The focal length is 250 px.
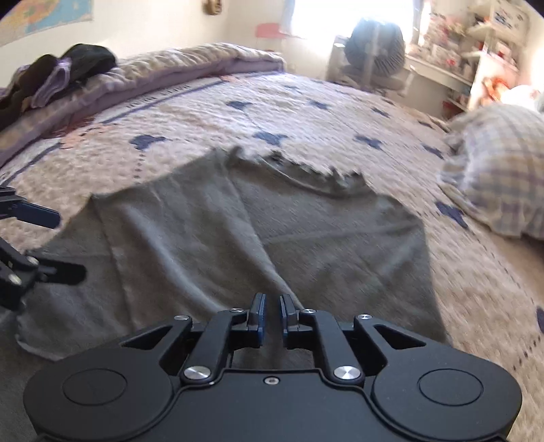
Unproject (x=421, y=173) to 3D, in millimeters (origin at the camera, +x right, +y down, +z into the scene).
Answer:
(270, -120, 400)

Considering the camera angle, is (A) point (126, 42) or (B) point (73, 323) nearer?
(B) point (73, 323)

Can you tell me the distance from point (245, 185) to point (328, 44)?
98.59 inches

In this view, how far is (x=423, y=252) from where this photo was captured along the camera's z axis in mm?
215

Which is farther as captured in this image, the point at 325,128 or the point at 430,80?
the point at 430,80

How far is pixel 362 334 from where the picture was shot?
7.7 cm

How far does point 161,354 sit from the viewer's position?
6.1cm

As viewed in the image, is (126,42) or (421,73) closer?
(126,42)

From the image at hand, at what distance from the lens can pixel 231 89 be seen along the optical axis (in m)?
0.65

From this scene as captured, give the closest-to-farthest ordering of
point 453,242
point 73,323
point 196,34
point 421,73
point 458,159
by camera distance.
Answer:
1. point 73,323
2. point 453,242
3. point 458,159
4. point 421,73
5. point 196,34

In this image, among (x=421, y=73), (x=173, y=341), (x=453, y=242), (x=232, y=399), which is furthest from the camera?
(x=421, y=73)

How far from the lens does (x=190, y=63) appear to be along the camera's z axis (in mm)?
661

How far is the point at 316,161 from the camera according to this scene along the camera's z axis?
36.0 centimetres

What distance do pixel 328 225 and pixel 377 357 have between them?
184 millimetres

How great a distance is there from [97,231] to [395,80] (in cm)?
178.5

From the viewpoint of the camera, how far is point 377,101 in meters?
0.78

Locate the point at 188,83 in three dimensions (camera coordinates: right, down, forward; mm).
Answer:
(-284, -522, 705)

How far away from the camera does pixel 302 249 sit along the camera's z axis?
0.699 feet

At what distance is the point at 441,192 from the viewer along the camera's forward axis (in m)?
0.36

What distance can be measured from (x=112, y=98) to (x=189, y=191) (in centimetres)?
53.9

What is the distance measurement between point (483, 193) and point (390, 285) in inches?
12.20

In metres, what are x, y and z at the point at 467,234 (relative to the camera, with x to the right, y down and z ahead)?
(0.268, -0.007, 0.279)

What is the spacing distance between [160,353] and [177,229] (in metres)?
0.17
